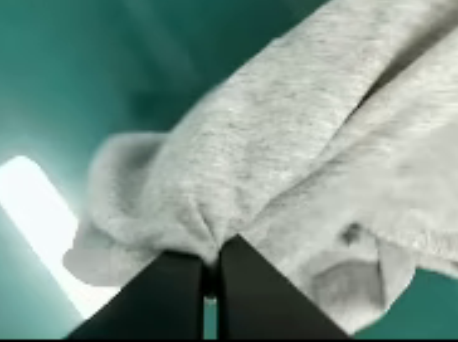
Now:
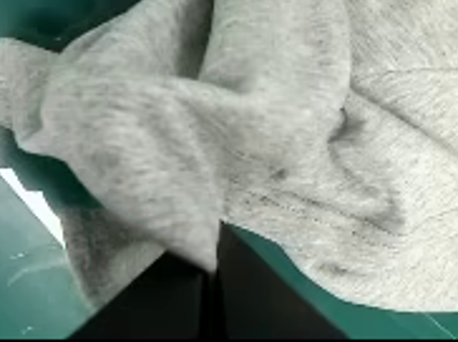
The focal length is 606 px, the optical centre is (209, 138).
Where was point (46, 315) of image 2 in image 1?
out of view
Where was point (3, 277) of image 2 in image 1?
out of view
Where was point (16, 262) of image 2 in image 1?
out of view
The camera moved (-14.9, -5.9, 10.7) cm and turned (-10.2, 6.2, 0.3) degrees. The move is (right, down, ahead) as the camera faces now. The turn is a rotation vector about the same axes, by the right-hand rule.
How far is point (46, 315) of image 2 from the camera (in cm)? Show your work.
Match in image 1: out of view, so can't triangulate
Depth by eye ≈ 27.3 cm
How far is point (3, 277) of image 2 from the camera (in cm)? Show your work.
Match in image 1: out of view, so can't triangulate
Depth by eye ≈ 26.6 cm
